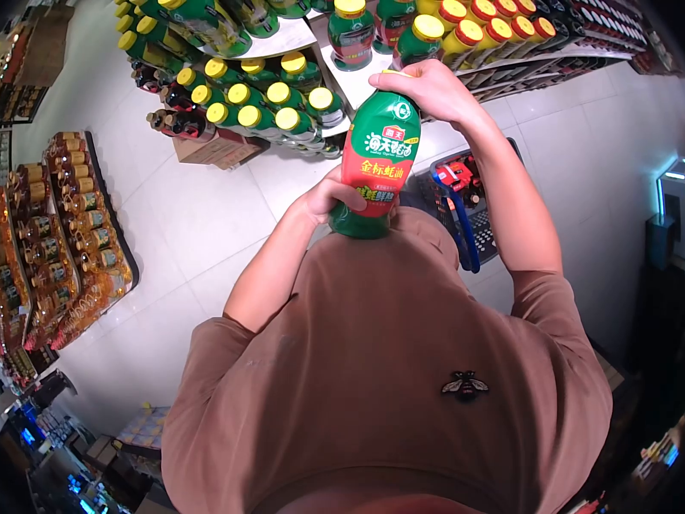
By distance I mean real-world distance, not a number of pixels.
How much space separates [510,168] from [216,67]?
2.140 ft

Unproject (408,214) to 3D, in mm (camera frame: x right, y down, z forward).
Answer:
(138, -89, 534)

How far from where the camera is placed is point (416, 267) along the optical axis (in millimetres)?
318

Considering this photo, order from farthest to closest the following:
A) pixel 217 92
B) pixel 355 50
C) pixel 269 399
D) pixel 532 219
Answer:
pixel 217 92 → pixel 355 50 → pixel 532 219 → pixel 269 399

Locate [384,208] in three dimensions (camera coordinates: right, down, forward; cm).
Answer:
(5.9, -6.8, 36.0)

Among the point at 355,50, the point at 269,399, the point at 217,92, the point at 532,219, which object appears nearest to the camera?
the point at 269,399

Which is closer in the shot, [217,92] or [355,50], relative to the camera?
[355,50]

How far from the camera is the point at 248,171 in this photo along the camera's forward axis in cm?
148.2

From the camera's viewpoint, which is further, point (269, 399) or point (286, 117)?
point (286, 117)

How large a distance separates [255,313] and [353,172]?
0.814 ft

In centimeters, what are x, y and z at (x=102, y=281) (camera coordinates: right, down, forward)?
(-196.9, 18.7, 148.8)

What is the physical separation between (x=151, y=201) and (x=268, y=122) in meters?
1.678

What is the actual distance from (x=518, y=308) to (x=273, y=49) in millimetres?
617

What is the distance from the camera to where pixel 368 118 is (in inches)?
11.25

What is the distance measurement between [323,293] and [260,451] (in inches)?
7.71

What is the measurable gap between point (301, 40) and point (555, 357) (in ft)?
2.046

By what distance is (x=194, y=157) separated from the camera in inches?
39.27

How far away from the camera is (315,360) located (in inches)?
8.21

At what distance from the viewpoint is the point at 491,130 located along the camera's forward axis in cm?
24.1

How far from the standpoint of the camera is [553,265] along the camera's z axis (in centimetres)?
26.9

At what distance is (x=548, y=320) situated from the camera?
0.201 metres

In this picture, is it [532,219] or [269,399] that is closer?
[269,399]

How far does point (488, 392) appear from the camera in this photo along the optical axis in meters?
0.145
